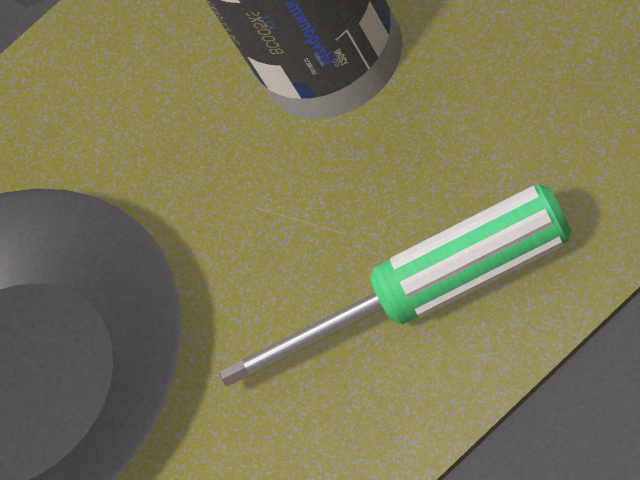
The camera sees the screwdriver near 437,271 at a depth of 0.836 meters.
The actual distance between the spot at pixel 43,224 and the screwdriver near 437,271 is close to 0.177 meters.
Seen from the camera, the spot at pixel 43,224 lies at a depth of 0.923 meters.
